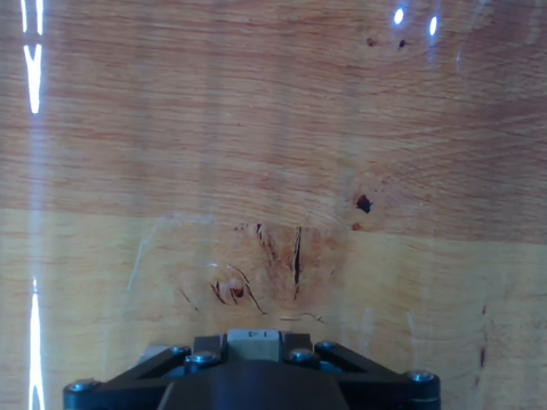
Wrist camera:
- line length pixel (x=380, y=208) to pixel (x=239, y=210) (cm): 8.1
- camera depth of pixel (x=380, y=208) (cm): 29.6
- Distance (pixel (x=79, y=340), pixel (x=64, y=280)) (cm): 3.6
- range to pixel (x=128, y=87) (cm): 28.6
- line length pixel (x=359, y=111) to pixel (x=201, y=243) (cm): 11.7
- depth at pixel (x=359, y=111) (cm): 29.1
